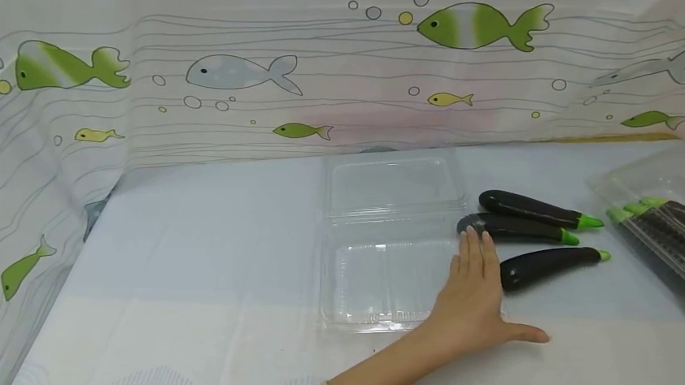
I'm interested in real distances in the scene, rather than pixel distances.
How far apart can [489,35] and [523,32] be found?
4.6 centimetres

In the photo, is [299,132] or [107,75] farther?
[299,132]

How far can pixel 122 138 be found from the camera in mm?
587

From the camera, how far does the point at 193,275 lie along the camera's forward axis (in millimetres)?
560

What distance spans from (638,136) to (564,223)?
0.30 m

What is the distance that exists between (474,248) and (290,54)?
38.1 centimetres

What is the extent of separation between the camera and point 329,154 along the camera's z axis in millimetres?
694

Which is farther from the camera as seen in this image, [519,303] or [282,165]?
[282,165]

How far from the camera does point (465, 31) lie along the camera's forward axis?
494mm

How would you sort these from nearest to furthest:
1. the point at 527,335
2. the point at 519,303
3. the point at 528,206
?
the point at 527,335 < the point at 519,303 < the point at 528,206

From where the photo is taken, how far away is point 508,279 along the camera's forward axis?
0.49 meters

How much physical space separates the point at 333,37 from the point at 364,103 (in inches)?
5.11

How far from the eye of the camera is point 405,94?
1.894ft

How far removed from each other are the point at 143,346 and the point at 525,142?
67.8 centimetres

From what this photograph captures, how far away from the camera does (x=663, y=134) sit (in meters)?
0.64

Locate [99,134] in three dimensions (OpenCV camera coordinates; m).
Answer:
(-0.361, -0.098, 0.578)

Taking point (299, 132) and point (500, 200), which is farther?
point (299, 132)

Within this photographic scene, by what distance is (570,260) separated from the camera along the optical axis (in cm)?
49.9

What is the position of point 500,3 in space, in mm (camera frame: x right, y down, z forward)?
(200, -267, 464)

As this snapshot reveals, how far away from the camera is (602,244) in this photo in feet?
1.71

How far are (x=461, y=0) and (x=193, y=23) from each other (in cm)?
34.3

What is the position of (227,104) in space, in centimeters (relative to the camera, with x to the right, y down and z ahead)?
(-18.2, -15.7, 60.6)

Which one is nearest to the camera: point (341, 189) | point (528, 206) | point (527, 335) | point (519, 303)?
point (527, 335)
